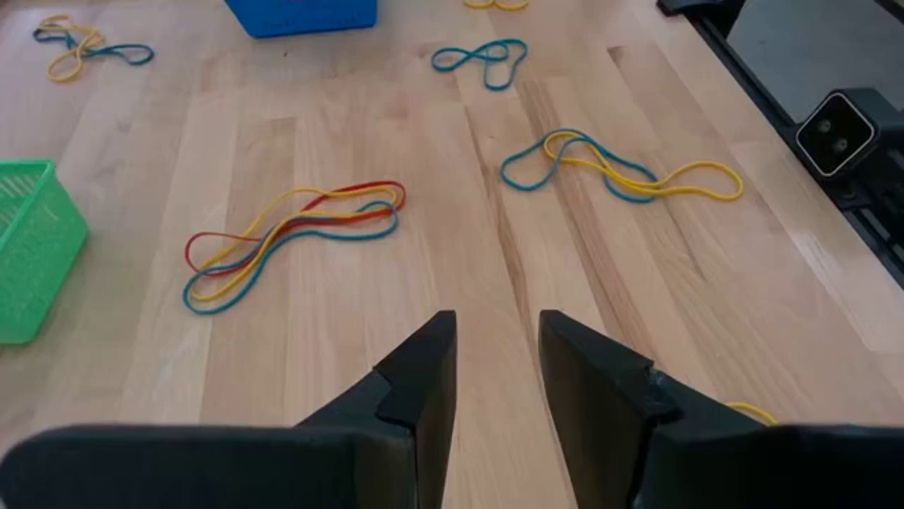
The range from the camera to the green basket at (x=43, y=221) is 10.9 in.
Aiming the tool tip at the blue basket at (x=297, y=21) without moving forward requires 6.4 in left and 4.8 in up.
Looking down the gripper's axis, the fingertips are behind the blue basket at (x=297, y=21) by 15.3 in.
The left-right offset of the green basket at (x=43, y=221) with respect to the end effector is 10.4 in left.
